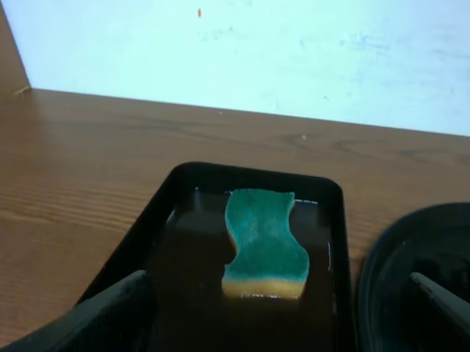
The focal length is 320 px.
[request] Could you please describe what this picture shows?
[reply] A green and yellow sponge sits in a black tray on a brown wooden surface, with a round black item to the right and a pale wall behind.
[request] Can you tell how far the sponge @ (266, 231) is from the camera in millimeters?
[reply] 296 millimeters
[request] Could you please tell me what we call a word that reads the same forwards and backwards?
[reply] A palindrome
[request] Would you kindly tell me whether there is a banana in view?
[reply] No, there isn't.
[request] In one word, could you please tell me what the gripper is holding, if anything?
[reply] Nothing
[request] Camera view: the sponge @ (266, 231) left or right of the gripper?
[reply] Left
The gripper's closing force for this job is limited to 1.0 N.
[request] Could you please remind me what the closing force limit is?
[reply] 1.0 N
